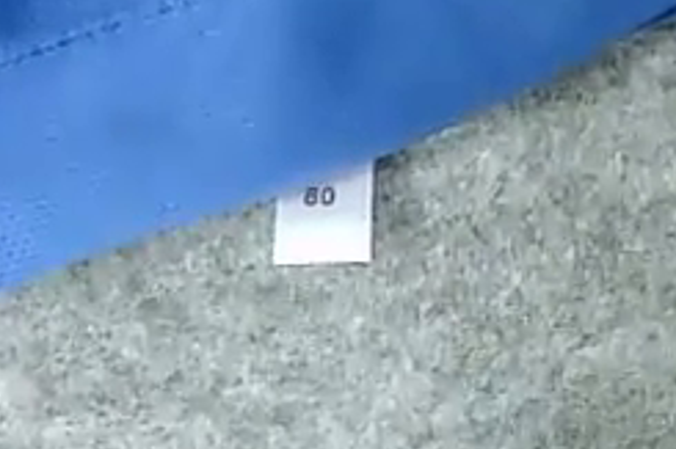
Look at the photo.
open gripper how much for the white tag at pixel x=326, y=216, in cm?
1.4 centimetres
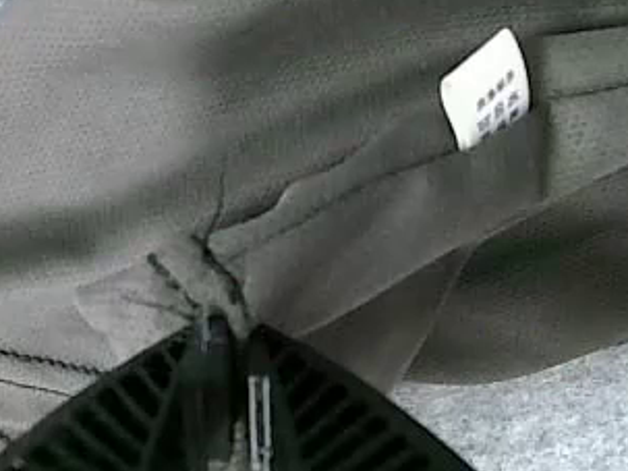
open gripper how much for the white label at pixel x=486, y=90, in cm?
1.6 centimetres
